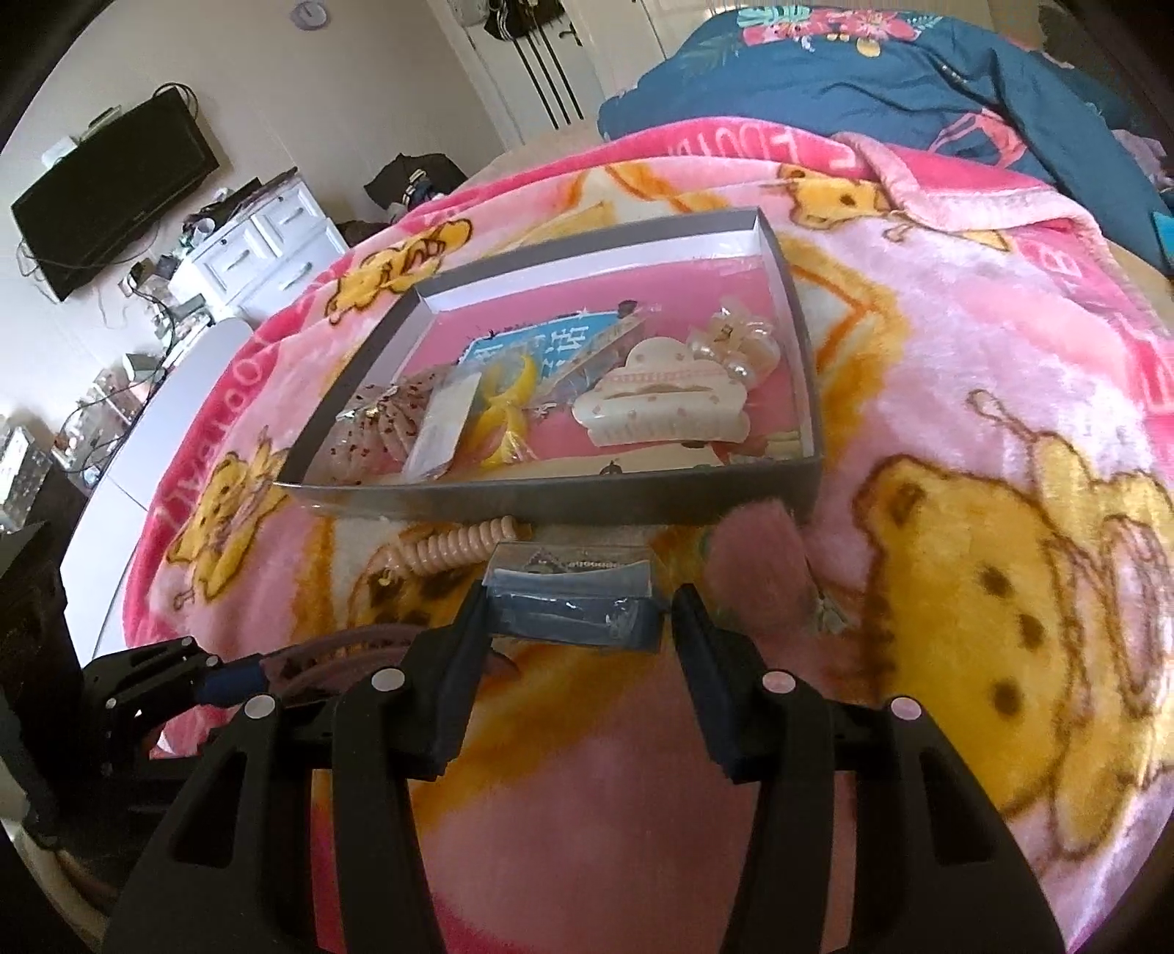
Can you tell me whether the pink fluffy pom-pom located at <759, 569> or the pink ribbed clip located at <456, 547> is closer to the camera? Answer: the pink fluffy pom-pom
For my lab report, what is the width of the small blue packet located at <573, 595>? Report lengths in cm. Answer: approximately 2.5cm
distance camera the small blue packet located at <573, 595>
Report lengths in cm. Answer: approximately 10.2cm
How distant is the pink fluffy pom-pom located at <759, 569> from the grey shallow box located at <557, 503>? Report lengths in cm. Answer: approximately 8.3cm
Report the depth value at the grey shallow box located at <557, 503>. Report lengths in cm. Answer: approximately 17.8cm
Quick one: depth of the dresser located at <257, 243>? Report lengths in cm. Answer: approximately 100.1cm
